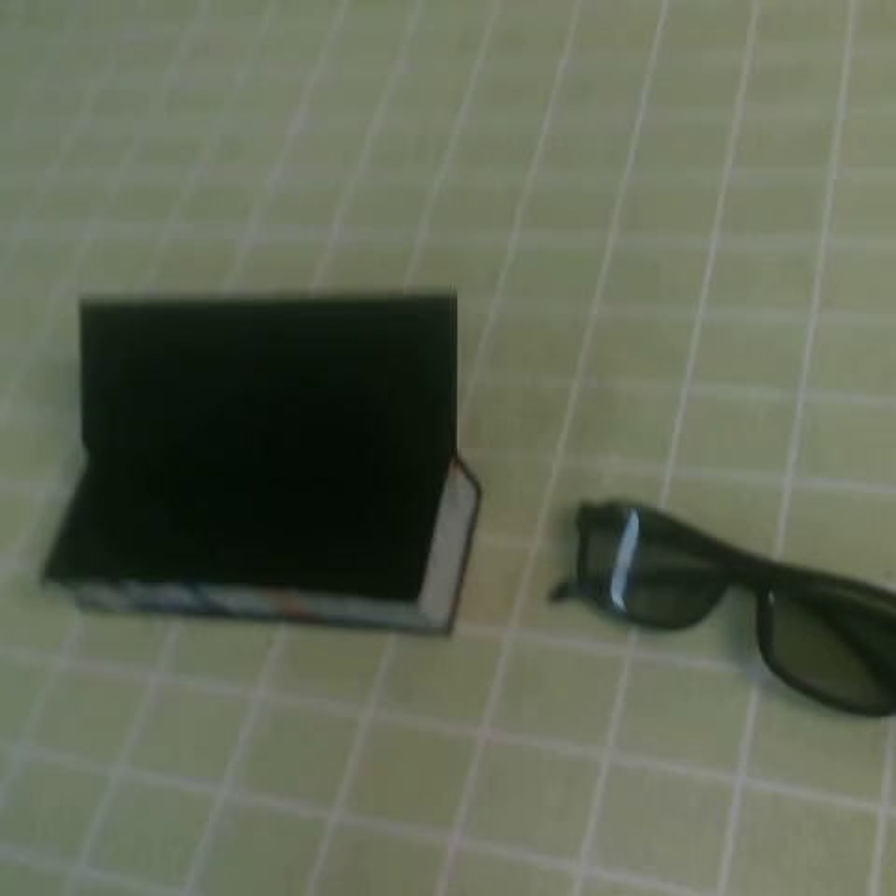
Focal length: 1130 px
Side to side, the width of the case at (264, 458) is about sixteen centimetres.
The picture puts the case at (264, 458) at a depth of forty-five centimetres.
